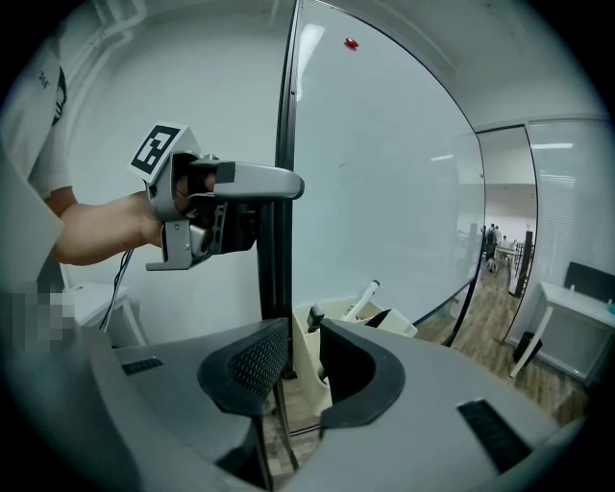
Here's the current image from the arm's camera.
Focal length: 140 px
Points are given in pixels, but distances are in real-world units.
<question>Please give distance of point (187, 228) from point (257, 113). Roughly is fine. Reply in plain English.</question>
<answer>The distance from point (187, 228) to point (257, 113) is 102 cm.</answer>
<question>Would you say point (245, 282) lies more than 200 cm from where the camera is? Return a boolean.</question>
<answer>False</answer>
<question>Estimate how far from the lens point (257, 113) is. Roughly is fine. Reply in plain English.</question>
<answer>Point (257, 113) sits 71 cm from the camera.</answer>
<question>Point (257, 150) closer than 37 cm to the lens? Return a boolean.</question>
<answer>False</answer>
<question>Give me the depth of point (187, 228). Roughly is fine. Reply in plain English.</question>
<answer>The distance between the lens and point (187, 228) is 13 cm.</answer>
<question>Along the viewing direction, how far away is point (209, 321)? Roughly is fine. Reply in plain English.</question>
<answer>Looking through the camera, point (209, 321) is about 81 cm away.</answer>
<question>Point (305, 133) — depth? Roughly is fine. Reply in plain English.</question>
<answer>The camera's distance to point (305, 133) comes out to 67 cm.</answer>
<question>Estimate the distance from the camera to point (223, 324). Roughly is fine. Reply in plain English.</question>
<answer>The camera is separated from point (223, 324) by 84 cm.</answer>
